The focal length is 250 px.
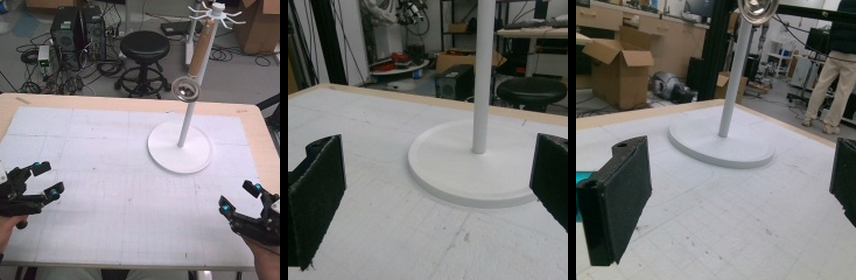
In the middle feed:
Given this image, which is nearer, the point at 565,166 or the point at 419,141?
the point at 565,166

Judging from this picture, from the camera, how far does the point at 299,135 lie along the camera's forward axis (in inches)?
18.80

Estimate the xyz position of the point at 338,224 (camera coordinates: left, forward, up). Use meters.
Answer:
(0.100, 0.276, -0.094)

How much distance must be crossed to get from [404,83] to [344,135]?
265.8 cm

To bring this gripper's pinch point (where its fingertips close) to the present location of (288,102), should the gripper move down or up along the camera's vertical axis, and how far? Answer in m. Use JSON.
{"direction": "up", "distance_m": 0.109}

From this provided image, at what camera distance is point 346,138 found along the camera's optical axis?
45.6 centimetres

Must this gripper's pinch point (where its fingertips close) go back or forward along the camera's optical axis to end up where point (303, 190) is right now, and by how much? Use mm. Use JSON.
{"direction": "back", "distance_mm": 46}

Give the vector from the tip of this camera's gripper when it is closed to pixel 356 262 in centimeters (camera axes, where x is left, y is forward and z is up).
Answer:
(7.0, 12.3, -10.9)

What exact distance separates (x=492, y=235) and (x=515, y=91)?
1074 millimetres

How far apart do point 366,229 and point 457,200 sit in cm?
10.7

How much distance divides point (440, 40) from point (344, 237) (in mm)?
3576

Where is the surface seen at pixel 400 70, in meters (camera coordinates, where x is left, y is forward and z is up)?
(0.334, 3.038, 0.836)

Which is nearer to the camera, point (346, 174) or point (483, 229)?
point (483, 229)

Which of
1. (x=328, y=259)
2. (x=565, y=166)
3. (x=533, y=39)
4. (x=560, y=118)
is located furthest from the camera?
(x=533, y=39)

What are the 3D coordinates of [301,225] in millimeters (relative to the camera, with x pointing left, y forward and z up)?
(33, 65, -23)

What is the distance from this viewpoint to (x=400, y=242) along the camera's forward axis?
9.94 inches

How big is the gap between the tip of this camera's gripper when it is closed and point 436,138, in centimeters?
30.0

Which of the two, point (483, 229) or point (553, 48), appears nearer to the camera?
point (483, 229)

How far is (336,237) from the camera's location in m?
0.262

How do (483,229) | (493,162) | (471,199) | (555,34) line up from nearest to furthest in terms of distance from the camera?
(483,229)
(471,199)
(493,162)
(555,34)

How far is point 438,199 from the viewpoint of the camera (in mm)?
307

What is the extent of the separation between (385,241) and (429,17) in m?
3.621

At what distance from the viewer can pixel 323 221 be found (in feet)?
0.257

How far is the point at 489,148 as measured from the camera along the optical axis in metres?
0.378

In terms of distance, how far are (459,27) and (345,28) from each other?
4.855 feet

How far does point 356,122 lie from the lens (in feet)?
1.679

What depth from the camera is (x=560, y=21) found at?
1.568 meters
